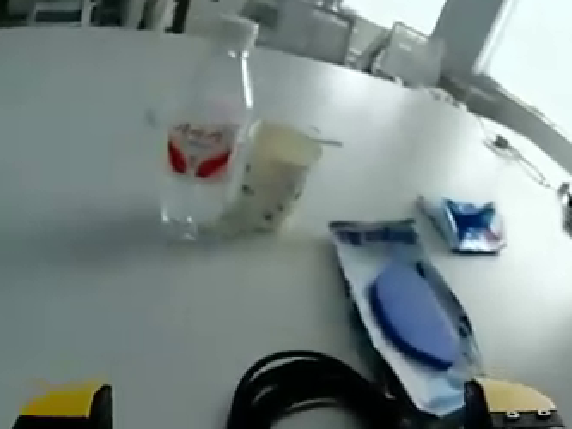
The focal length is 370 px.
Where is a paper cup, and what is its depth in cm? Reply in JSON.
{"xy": [263, 187], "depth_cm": 30.0}
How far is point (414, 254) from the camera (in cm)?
35.7
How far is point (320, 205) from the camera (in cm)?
40.0
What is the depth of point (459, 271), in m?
0.386
